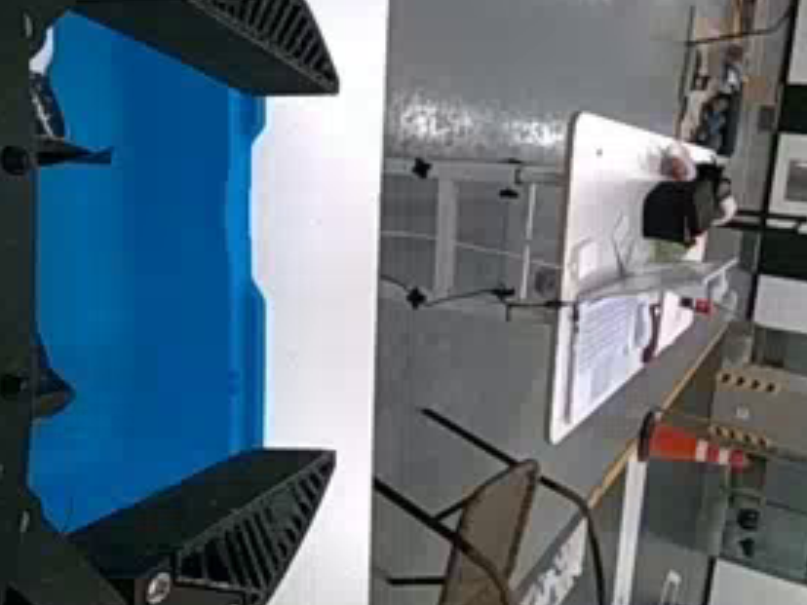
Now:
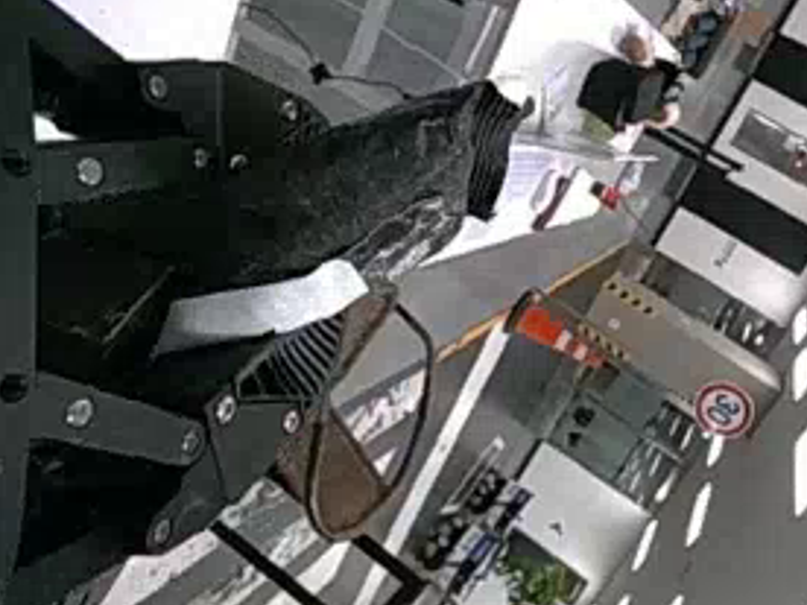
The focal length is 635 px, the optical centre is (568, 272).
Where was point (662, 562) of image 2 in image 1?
out of view
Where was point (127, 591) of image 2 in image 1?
out of view
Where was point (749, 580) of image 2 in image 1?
out of view
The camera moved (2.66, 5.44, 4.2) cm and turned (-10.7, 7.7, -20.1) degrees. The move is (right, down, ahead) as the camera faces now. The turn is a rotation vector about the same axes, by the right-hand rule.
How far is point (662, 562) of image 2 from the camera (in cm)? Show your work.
Match in image 1: out of view, so can't triangulate
Depth by eye ≈ 800.6 cm
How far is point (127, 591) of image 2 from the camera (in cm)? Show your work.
Match in image 1: out of view, so can't triangulate
Depth by eye ≈ 239.7 cm
